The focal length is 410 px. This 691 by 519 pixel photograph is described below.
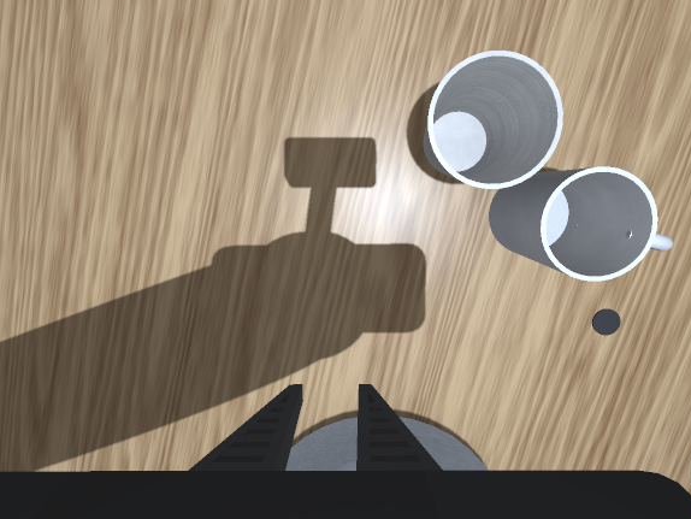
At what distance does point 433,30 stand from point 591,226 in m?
0.198

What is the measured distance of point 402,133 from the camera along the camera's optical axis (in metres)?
0.339

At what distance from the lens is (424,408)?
379mm

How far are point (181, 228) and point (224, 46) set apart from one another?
0.157 metres

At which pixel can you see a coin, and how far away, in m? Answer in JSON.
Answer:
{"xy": [606, 322], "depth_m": 0.354}

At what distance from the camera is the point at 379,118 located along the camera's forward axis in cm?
33.8

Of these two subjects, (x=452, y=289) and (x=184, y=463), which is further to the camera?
(x=184, y=463)

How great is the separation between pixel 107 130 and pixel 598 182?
38.8 cm

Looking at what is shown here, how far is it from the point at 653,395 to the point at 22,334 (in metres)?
0.582

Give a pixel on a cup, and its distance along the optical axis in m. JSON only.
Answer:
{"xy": [494, 121], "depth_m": 0.308}

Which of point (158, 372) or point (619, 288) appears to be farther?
point (158, 372)

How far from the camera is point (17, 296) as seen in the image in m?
0.382

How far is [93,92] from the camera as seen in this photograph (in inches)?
13.67

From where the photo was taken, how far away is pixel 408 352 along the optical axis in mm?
371

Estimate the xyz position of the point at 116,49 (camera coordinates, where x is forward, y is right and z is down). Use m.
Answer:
(0.340, -0.190, -0.174)

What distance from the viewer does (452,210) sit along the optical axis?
1.138ft

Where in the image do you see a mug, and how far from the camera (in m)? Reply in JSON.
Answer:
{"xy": [579, 222], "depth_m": 0.320}

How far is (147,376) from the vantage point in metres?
0.388

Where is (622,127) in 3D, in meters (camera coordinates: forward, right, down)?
(0.328, 0.230, -0.109)
